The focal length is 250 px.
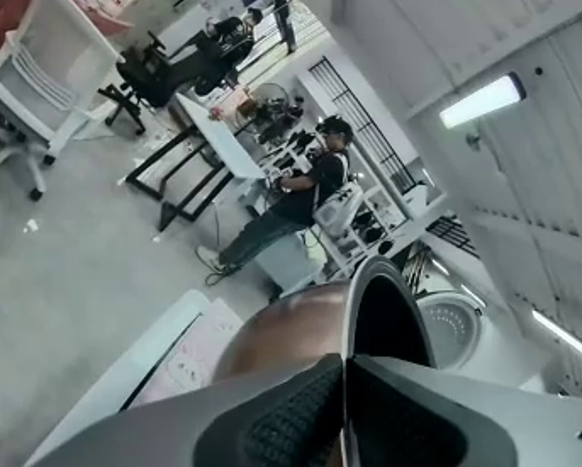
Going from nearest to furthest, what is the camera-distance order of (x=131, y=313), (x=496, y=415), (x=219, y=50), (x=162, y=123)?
(x=496, y=415)
(x=131, y=313)
(x=219, y=50)
(x=162, y=123)

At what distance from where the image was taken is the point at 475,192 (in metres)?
3.22

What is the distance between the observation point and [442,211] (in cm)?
369.1

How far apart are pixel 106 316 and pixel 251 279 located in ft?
4.99

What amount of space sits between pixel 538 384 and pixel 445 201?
12.633ft

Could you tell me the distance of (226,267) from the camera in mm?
2155

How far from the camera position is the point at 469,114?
1775 mm

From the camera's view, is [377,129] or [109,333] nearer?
[109,333]

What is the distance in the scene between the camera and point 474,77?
1.71m

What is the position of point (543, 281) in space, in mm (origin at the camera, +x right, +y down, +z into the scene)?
(3456, 689, 2507)

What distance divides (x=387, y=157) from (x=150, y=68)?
369.7cm

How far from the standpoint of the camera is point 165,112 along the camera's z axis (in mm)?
3093

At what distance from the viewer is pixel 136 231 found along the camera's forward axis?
160.8 centimetres

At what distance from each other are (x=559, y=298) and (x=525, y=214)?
1386 mm

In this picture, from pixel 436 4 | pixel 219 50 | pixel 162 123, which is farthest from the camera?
pixel 162 123

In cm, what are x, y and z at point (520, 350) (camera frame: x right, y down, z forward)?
(404.8, 219.6, 330.2)

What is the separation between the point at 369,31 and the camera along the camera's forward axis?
2873 mm

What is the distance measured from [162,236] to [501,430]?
199.8 centimetres

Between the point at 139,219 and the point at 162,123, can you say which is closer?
the point at 139,219

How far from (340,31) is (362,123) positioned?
157.0cm

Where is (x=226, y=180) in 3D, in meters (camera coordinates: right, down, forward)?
(-0.523, -0.419, 2.068)

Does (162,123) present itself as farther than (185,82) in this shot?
Yes

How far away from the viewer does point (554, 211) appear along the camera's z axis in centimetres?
181.2
